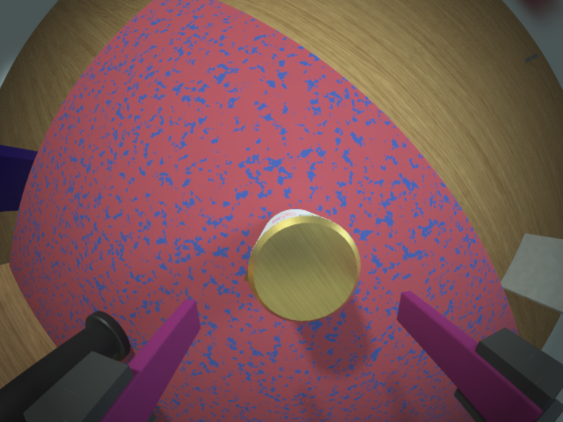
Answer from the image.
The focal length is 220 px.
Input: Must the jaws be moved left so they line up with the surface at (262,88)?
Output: Yes
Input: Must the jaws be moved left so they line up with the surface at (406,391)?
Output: No
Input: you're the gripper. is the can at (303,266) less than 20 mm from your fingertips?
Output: No
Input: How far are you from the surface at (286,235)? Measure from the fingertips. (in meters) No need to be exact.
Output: 0.05 m
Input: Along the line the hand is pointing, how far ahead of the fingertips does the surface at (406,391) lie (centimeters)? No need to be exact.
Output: 13 cm
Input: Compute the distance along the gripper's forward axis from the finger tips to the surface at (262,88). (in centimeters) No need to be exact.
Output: 14 cm
